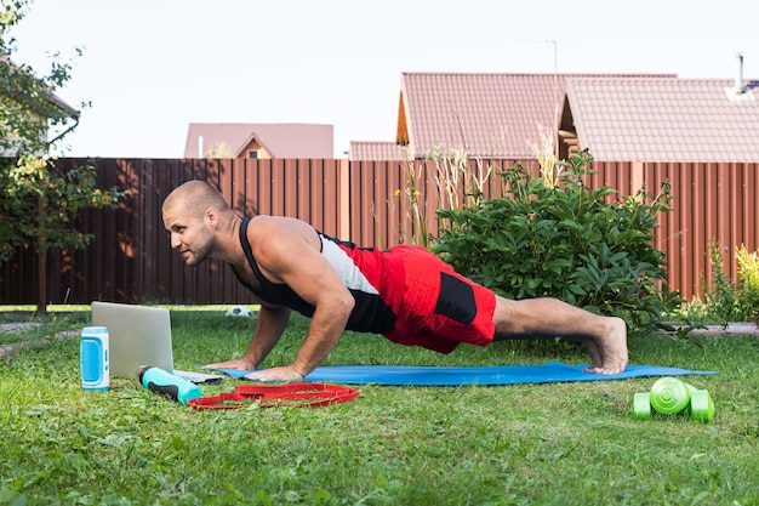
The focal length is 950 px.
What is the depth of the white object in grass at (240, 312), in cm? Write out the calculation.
Edges: (226, 312), (252, 313)
Real size ≈ 22.5 cm
Size in pixels = √((252 − 226)² + (313 − 312)²) = 26 px
Depth = focal length × real size / size in pixels = 950 × 22.5 / 26 = 822.1 cm
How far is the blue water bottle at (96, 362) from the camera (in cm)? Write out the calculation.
Edges: (94, 326), (95, 391)
Real size ≈ 24.0 cm
Size in pixels = √((95 − 94)² + (391 − 326)²) = 65 px
Depth = focal length × real size / size in pixels = 950 × 24.0 / 65 = 350.8 cm
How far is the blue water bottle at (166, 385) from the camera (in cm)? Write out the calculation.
Edges: (138, 370), (200, 398)
Real size ≈ 24.5 cm
Size in pixels = √((200 − 138)² + (398 − 370)²) = 68 px
Depth = focal length × real size / size in pixels = 950 × 24.5 / 68 = 342.3 cm
